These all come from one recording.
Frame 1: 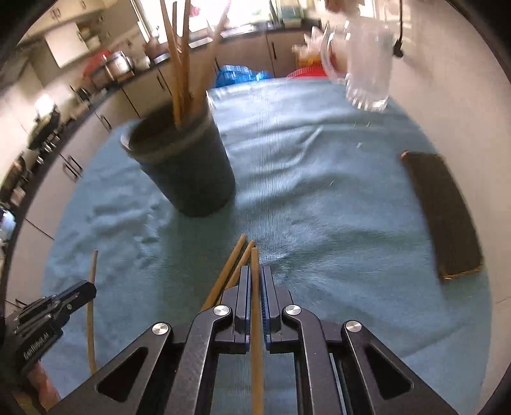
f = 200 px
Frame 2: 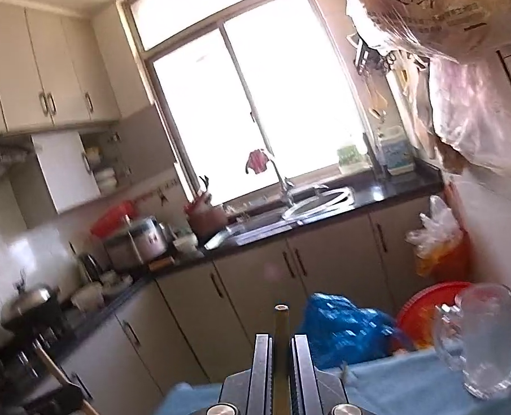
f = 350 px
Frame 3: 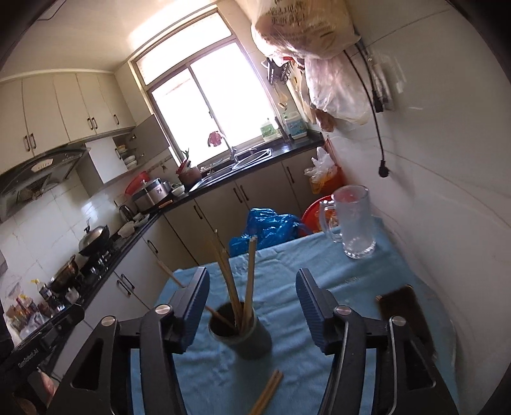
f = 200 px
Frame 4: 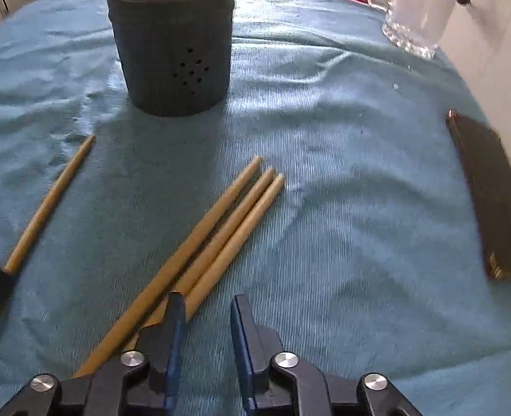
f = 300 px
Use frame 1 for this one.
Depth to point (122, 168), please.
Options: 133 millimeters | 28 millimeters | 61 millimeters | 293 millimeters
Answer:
293 millimeters
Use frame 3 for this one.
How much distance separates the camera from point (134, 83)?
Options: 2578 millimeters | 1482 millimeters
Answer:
1482 millimeters
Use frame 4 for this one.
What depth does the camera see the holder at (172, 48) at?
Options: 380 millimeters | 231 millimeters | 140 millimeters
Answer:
140 millimeters
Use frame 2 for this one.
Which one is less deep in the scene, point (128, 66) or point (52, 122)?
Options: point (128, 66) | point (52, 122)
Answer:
point (52, 122)
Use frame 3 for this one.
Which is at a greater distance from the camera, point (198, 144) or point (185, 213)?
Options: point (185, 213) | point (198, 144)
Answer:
point (198, 144)
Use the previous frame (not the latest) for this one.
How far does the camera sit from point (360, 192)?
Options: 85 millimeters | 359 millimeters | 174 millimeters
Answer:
359 millimeters
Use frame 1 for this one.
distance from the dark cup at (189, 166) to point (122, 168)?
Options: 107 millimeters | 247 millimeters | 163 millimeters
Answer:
247 millimeters
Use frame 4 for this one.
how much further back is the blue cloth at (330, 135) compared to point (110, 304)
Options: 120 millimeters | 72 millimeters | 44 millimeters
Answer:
72 millimeters
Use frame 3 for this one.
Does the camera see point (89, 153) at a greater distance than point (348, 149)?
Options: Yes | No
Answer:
Yes
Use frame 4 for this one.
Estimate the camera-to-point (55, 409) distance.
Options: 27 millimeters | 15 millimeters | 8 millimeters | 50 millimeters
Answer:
50 millimeters
